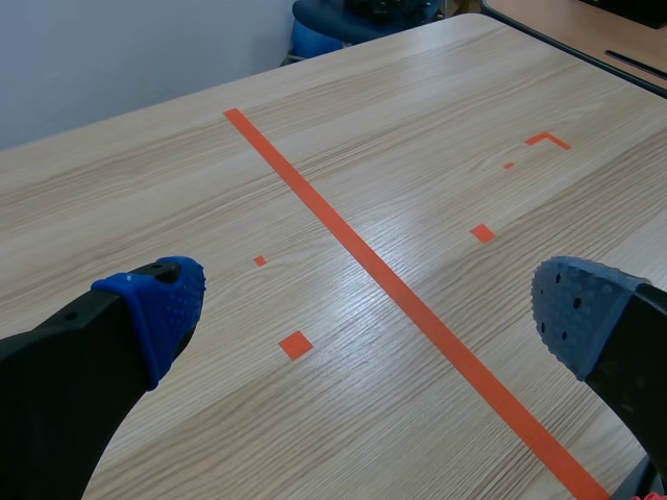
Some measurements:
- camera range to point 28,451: 64 millimetres
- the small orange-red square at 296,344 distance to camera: 321 millimetres
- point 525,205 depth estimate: 432 millimetres
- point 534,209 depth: 428 millimetres
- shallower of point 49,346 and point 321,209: Point 49,346
